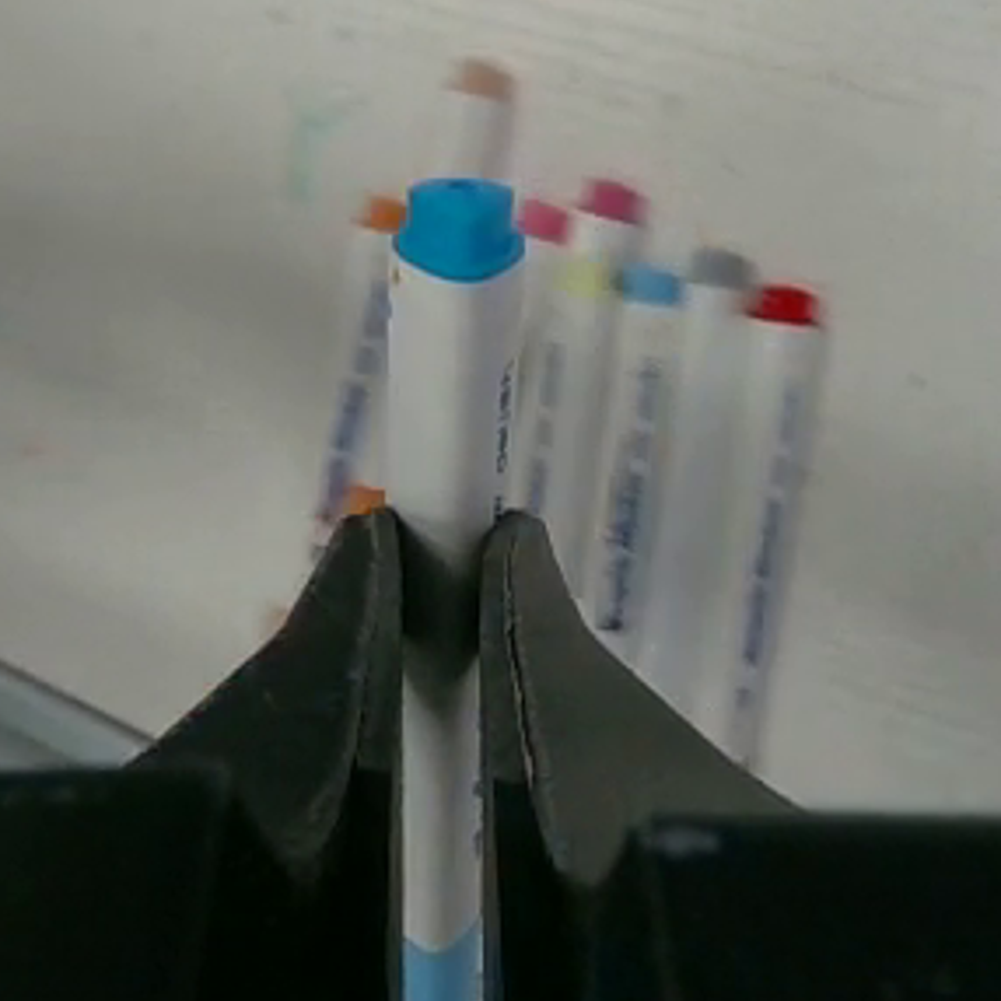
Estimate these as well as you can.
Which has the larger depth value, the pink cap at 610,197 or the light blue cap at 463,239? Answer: the pink cap
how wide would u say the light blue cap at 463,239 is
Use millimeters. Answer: 11 millimeters
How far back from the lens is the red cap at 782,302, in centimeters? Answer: 26 centimeters
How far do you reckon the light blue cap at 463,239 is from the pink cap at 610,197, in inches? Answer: 6 inches
